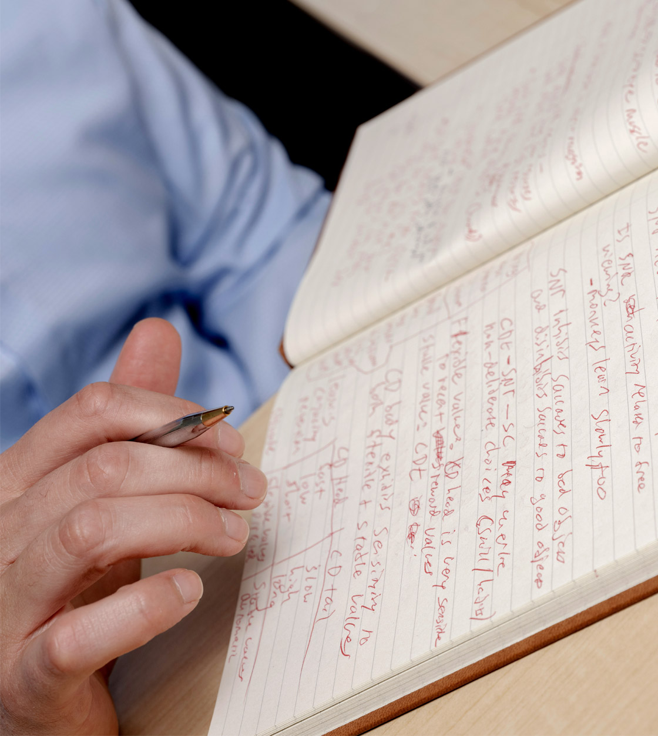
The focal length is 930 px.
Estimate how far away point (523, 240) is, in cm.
39.2
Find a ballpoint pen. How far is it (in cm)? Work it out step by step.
Position in the image: (184, 428)
Edge pixels: (134, 441), (232, 410)
Span in pixels = √((232 - 134)² + (441 - 410)²) = 103 px
Real span ≈ 3.6 cm
Distance from the camera = focal length × real span / span in pixels = 930 × 3.6 / 103 = 32.5 cm
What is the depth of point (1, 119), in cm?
47.0
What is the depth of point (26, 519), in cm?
32.7
